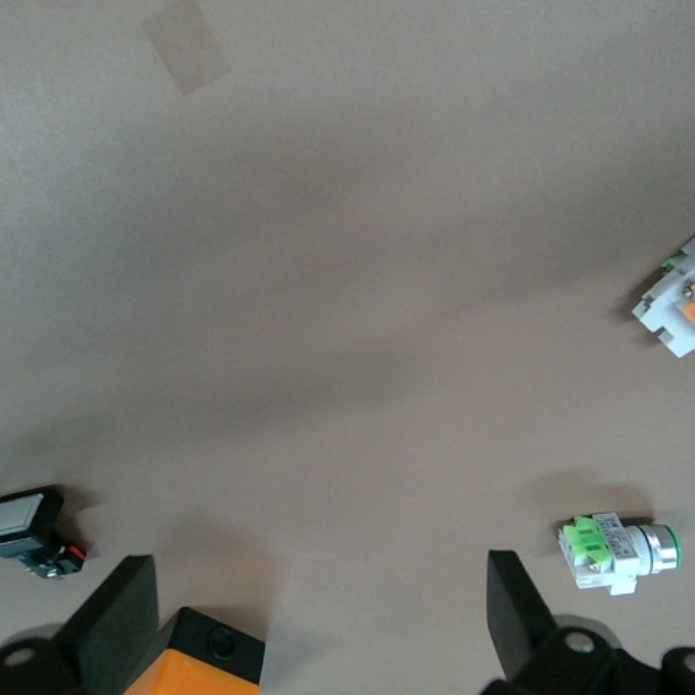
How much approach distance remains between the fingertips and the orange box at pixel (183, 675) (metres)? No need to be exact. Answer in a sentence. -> In the pointing direction, the distance still to close between the jaws and the orange box at pixel (183, 675) is 0.17 metres.
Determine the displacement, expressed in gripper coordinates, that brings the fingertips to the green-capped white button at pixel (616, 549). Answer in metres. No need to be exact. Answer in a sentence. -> The hand-frame displacement from the fingertips to the green-capped white button at pixel (616, 549) is 0.16 metres to the right, 0.06 metres down and 0.15 metres forward.
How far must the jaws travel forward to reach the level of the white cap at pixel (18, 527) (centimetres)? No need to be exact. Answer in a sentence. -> Depth-wise, along the approach, the white cap at pixel (18, 527) lies in front of the fingers by 14 centimetres.
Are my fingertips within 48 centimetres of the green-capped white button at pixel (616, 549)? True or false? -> true
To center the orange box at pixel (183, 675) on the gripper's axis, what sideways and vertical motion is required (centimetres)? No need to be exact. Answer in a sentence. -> Aligning the claw with the orange box at pixel (183, 675) in the tool frame takes 10 centimetres to the left and 16 centimetres down.
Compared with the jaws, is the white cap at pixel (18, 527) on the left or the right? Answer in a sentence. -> Compared with the jaws, the white cap at pixel (18, 527) is off to the left.
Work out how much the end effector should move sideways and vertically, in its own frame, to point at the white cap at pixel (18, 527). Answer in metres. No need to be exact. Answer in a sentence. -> The sideways and vertical offset from the gripper's axis to the white cap at pixel (18, 527) is 0.18 metres to the left and 0.05 metres down.
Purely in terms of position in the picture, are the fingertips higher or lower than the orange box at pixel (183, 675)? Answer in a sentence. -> The fingertips are higher in the picture.
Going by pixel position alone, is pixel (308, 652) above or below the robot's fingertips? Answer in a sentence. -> In the picture, pixel (308, 652) is below the robot's fingertips.
